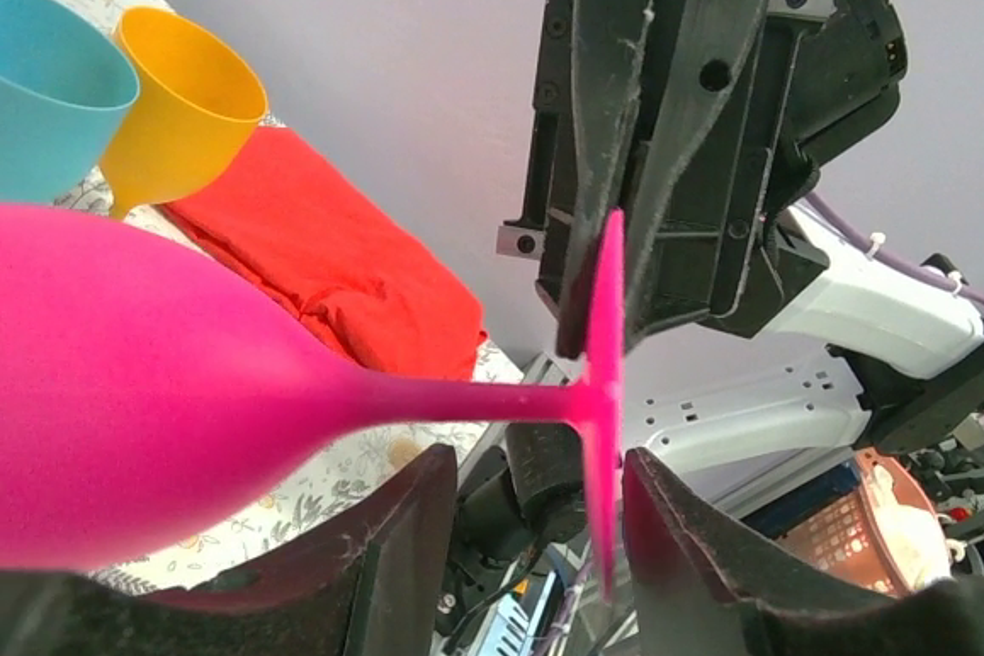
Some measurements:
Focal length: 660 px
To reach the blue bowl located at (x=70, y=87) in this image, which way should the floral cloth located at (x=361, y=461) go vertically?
up
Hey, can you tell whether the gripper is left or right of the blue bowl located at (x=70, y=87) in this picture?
right
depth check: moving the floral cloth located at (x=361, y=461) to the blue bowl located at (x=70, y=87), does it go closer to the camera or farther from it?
closer
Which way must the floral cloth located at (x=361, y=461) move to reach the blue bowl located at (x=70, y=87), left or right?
left
